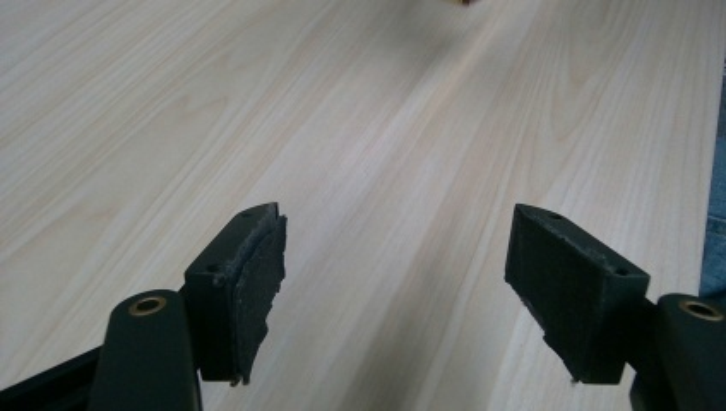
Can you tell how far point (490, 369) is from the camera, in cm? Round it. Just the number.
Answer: 14
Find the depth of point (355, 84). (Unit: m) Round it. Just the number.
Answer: 0.21
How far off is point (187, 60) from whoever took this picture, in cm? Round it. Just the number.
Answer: 22
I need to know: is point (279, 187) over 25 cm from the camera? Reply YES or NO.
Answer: NO
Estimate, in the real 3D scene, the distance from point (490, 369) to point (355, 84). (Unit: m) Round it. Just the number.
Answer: 0.16
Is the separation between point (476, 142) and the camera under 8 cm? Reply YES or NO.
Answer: NO
